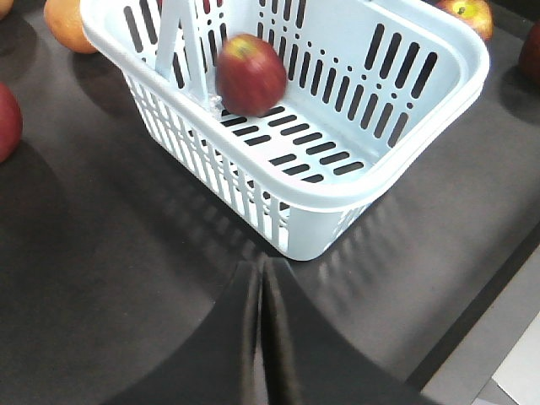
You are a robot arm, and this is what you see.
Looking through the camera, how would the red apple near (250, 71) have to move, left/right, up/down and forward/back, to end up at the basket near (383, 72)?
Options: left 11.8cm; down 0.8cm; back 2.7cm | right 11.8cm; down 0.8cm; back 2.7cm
right 11.8cm; down 0.8cm; back 2.7cm
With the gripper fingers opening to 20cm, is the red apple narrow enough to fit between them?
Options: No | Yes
Yes
